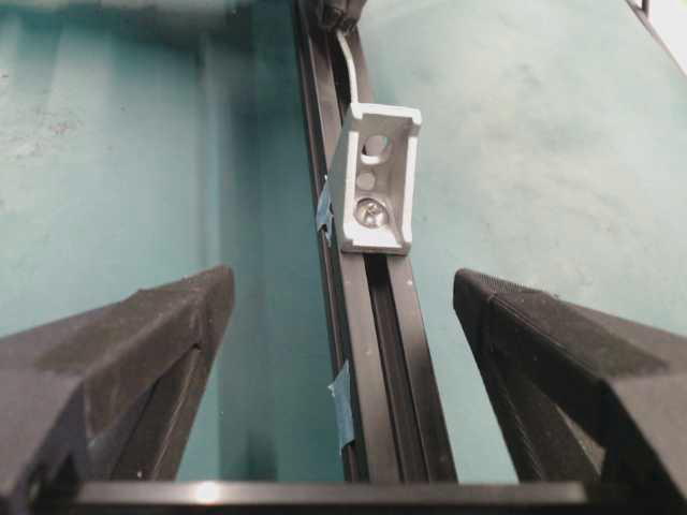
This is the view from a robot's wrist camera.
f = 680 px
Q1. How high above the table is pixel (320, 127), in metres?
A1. Its height is 0.035 metres.

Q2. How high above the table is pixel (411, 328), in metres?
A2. Its height is 0.037 metres.

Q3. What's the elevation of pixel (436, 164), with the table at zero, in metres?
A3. Its height is 0.000 metres.

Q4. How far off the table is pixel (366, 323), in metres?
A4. It's 0.037 metres up.

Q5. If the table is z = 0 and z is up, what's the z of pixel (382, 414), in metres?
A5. It's 0.036 metres up.

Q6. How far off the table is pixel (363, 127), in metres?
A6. It's 0.059 metres up.

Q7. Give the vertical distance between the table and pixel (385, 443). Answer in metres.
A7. Its height is 0.036 metres.

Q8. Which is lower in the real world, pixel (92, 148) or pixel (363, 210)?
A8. Pixel (92, 148) is lower.

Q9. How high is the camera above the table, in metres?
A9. It's 0.169 metres up.

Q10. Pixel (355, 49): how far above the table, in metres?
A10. Its height is 0.036 metres.

